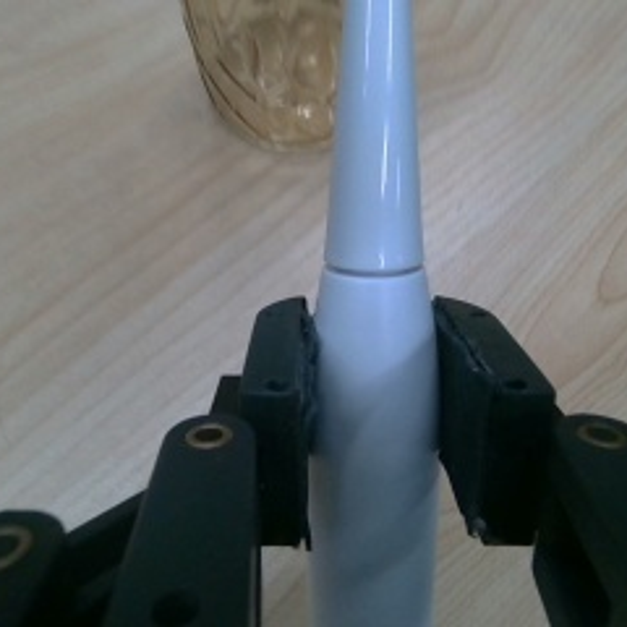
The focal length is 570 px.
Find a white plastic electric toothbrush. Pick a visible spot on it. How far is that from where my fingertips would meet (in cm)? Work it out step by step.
Where the fingertips would meet: pixel (359, 351), depth: about 11.4 cm
White plastic electric toothbrush: pixel (374, 455), depth: about 9.2 cm
Ahead = object depth - fingertip depth = 9.2 - 11.4 = -2.2 cm
Right of the fingertips: about 0.1 cm
Down from the fingertips: about 1.6 cm
Straight-line distance = sqrt(ahead^2 + right^2 + down^2) = sqrt((-2.2)^2 + 0.1^2 + 1.6^2) = 2.7 cm
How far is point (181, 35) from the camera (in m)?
0.232
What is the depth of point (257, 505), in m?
0.064
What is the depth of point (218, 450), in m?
0.069
